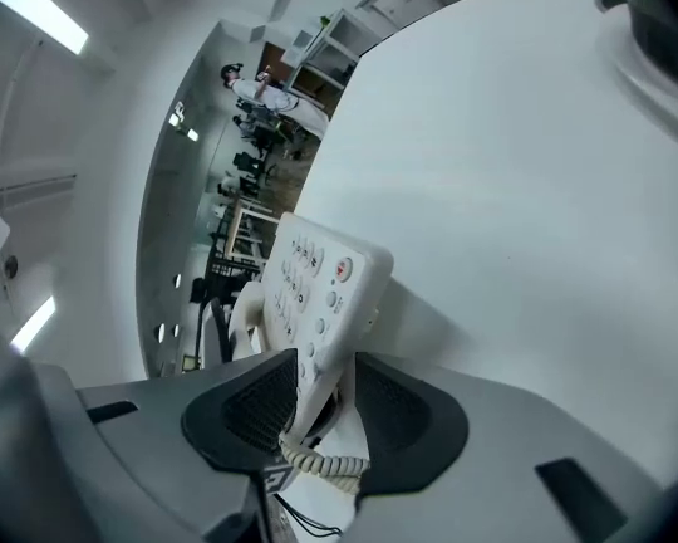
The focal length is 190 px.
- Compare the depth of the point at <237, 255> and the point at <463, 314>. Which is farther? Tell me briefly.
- The point at <237, 255> is further.
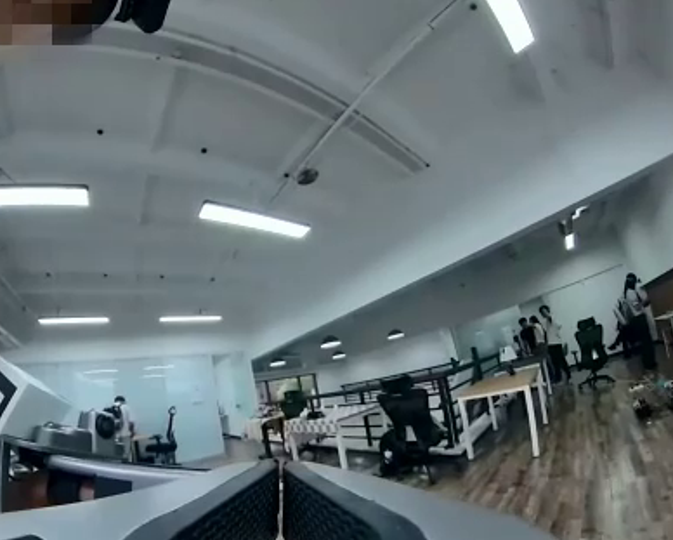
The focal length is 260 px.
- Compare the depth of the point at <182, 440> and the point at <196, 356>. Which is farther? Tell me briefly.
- The point at <196, 356> is further.
